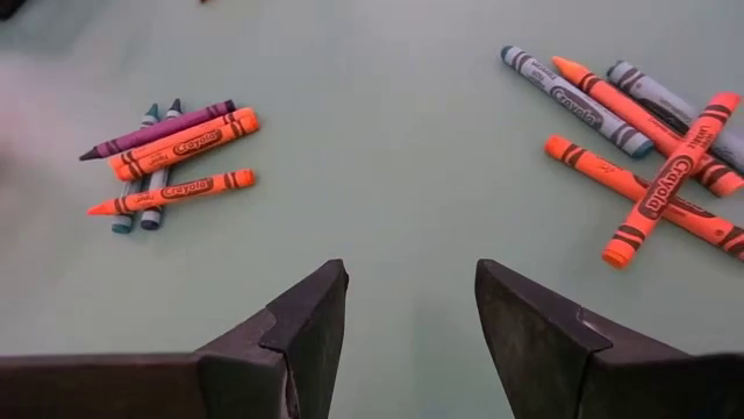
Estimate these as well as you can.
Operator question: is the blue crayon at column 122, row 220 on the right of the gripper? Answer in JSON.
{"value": false}
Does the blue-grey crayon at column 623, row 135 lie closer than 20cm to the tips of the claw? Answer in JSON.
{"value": true}
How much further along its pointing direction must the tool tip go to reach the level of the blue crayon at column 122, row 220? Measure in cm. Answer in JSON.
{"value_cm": 9.7}
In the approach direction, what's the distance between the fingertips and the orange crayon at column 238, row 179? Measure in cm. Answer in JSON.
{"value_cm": 9.7}
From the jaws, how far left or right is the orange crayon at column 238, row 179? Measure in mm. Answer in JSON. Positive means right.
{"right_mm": -83}
